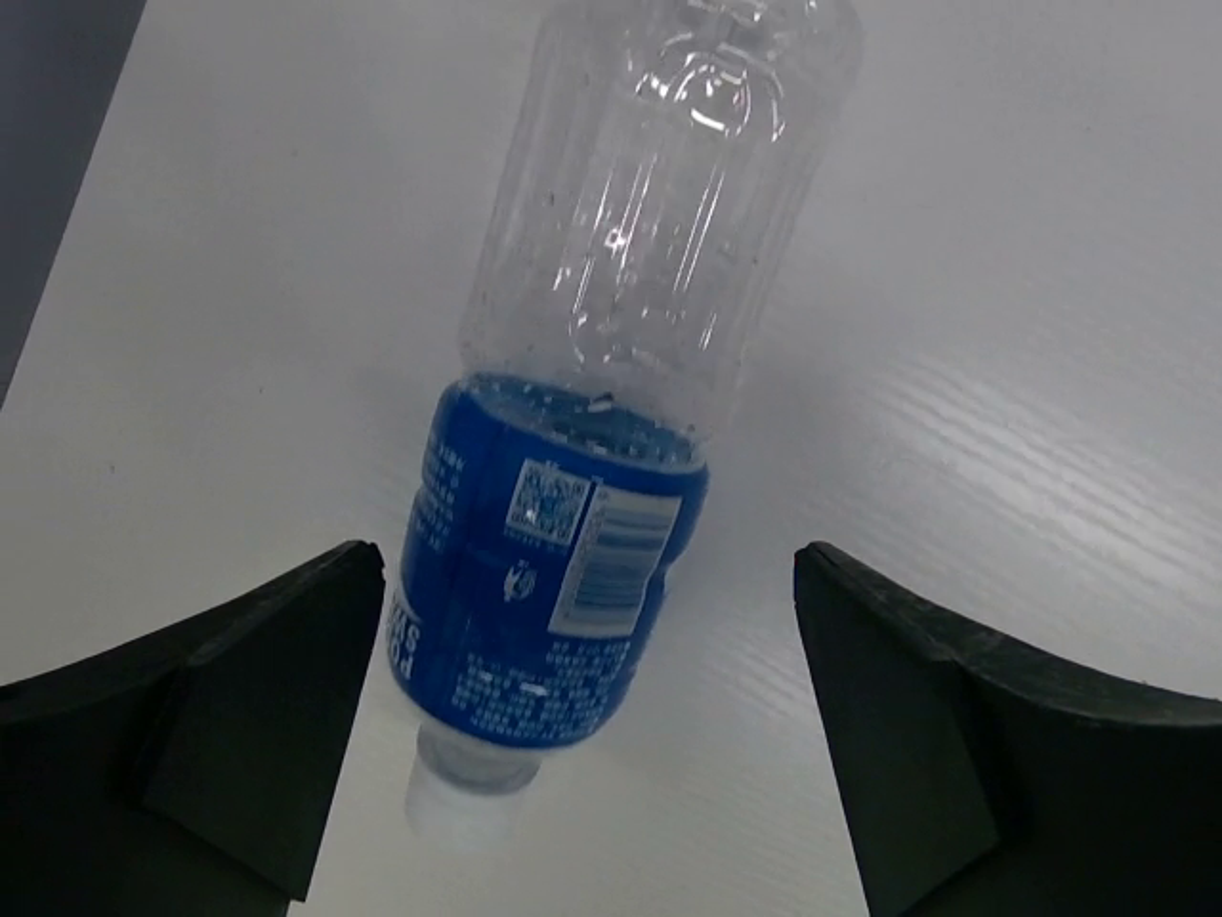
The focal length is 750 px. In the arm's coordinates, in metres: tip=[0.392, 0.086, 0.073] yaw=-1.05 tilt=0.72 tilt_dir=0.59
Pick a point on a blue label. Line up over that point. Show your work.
Blue label: pixel (558, 501)
Where the gripper would land: (587, 550)
Offset right in the image ~ -0.005 m
Offset up in the image ~ 0.011 m
Image right, in the arm's axes = (cos(yaw), sin(yaw)) = (cos(-1.05), sin(-1.05)) = (0.498, -0.867)
Image up, in the arm's axes = (-sin(yaw), cos(yaw)) = (0.867, 0.498)
Move = offset right * image right + offset up * image up = -0.005 * (0.498, -0.867) + 0.011 * (0.867, 0.498) = (0.007, 0.010) m
Target = tip + move = (0.392, 0.086) + (0.007, 0.010) = (0.399, 0.096) m
Length of the move = sqrt(0.007**2 + 0.010**2) = 0.012 m
Lined up already (within 0.02 m)? 0.012 < 0.02, so yes
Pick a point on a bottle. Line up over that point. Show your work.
Bottle: pixel (676, 119)
Where the gripper would land: (587, 550)
Offset right in the image ~ 0.018 m
Offset up in the image ~ 0.094 m
Image right, in the arm's axes = (cos(yaw), sin(yaw)) = (cos(-1.05), sin(-1.05)) = (0.498, -0.867)
Image up, in the arm's axes = (-sin(yaw), cos(yaw)) = (0.867, 0.498)
Move = offset right * image right + offset up * image up = 0.018 * (0.498, -0.867) + 0.094 * (0.867, 0.498) = (0.090, 0.031) m
Target = tip + move = (0.392, 0.086) + (0.090, 0.031) = (0.482, 0.117) m
Length of the move = sqrt(0.090**2 + 0.031**2) = 0.095 m
Lined up already (within 0.02 m)? 0.095 >= 0.02, so no
